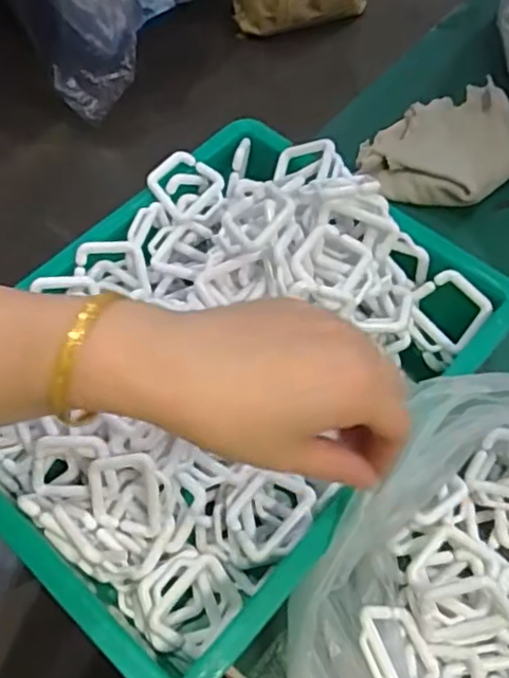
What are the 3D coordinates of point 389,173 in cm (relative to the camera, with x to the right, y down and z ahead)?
(12.8, -15.6, 61.1)

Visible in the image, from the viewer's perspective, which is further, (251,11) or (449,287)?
(251,11)

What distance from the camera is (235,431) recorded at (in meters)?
0.261

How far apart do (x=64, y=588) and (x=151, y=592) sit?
0.185 feet

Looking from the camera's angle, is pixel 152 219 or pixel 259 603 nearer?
pixel 259 603

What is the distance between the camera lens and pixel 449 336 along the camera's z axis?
0.453m

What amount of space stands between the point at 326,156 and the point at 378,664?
0.339 metres

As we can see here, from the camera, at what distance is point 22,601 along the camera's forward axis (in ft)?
3.462

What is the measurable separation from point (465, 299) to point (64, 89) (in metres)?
1.538

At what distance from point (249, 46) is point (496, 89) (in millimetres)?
1652

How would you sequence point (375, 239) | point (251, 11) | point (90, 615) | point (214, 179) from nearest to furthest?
point (90, 615) < point (375, 239) < point (214, 179) < point (251, 11)

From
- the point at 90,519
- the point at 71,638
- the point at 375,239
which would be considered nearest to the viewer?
the point at 90,519

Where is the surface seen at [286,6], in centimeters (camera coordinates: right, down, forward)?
(9.6, -101.1, 197.4)

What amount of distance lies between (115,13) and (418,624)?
1.666 meters

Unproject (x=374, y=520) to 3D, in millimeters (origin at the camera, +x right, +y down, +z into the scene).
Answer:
(67, 102, 353)

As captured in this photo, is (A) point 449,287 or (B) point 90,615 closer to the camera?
(B) point 90,615

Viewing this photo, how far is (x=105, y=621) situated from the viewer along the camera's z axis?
1.081 ft

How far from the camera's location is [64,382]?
25.4 centimetres

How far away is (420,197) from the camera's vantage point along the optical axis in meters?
0.595

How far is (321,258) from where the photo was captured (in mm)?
436

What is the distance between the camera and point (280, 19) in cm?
199.6

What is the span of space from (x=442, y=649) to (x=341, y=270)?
0.245 metres

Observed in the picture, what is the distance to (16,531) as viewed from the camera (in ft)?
1.134
